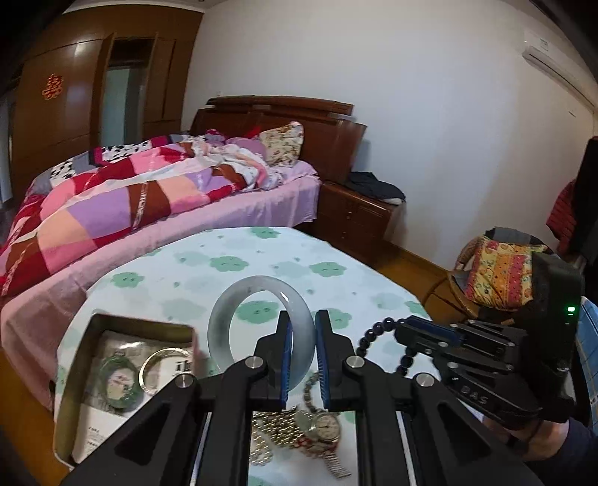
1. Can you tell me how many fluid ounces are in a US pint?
There are 16 US fluid ounces in one US pint.
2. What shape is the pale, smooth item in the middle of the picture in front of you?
A round ring
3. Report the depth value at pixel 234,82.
6.3 feet
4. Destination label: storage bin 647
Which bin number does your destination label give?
Bin 647
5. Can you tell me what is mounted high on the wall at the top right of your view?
An air conditioner
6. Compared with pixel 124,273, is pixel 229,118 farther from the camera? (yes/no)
Yes
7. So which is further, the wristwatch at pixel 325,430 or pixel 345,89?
Pixel 345,89
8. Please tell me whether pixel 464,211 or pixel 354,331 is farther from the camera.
Pixel 464,211
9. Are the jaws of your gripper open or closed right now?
Nearly closed
